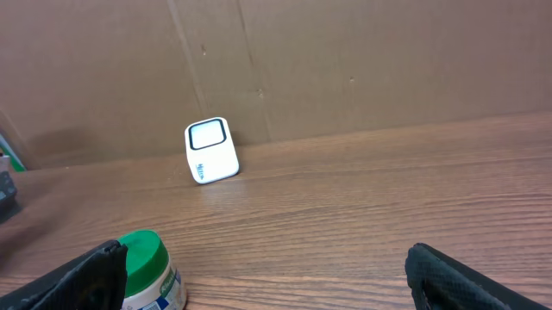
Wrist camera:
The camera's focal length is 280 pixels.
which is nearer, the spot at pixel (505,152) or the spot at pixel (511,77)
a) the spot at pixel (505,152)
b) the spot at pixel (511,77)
a
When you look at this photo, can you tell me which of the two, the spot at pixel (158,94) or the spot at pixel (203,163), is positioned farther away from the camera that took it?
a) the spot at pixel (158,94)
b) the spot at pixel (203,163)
a
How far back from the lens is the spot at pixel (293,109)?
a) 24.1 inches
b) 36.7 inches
a
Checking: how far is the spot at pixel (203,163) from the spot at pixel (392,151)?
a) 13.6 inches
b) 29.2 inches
a
